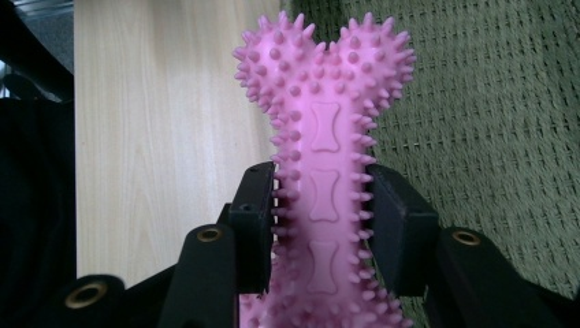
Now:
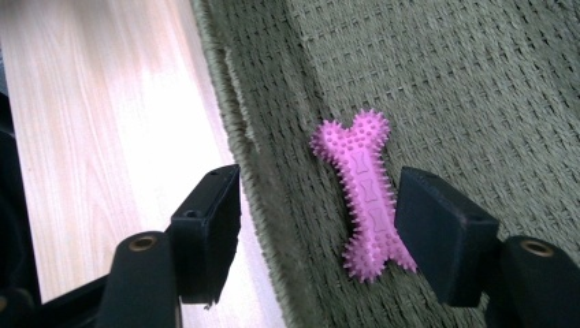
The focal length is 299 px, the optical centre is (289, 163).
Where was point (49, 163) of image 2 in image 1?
[102, 141]
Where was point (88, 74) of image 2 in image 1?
[151, 65]
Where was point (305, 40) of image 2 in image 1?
hidden
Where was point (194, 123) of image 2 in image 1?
[244, 132]
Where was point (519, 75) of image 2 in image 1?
[551, 151]
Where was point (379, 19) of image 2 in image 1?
[432, 72]
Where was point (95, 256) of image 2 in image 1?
[131, 236]
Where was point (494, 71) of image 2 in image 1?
[529, 143]
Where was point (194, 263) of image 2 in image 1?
on the gripper
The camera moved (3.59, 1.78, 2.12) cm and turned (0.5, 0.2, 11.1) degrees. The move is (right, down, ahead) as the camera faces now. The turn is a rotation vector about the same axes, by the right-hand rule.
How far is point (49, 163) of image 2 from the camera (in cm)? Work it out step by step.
Same point in image 1: (102, 141)
Lens distortion: small
Corrected for the turn = (102, 141) rotated by (-0.5, -0.2, -11.1) degrees = (100, 180)
Shift in x = 100 − 49 = 51 px
Pixels from centre = 100 − 289 = -189 px
Depth = (focal length × move right − pixels from centre × move ahead) ÷ shift = (299 × 3.59 − (-189) × 2.12) ÷ 51 = (1073.41 − (-400.68)) ÷ 51 = 1474.09 ÷ 51 = 28.9 cm
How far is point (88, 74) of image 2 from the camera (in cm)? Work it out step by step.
Same point in image 1: (151, 65)
Lens distortion: small
Corrected for the turn = (151, 65) rotated by (-0.5, -0.2, -11.1) degrees = (134, 96)
Shift in x = 134 − 88 = 46 px
Pixels from centre = 134 − 289 = -155 px
Depth = (focal length × move right − pixels from centre × move ahead) ÷ shift = (299 × 3.59 − (-155) × 2.12) ÷ 46 = (1073.41 − (-328.6)) ÷ 46 = 1402.01 ÷ 46 = 30.5 cm
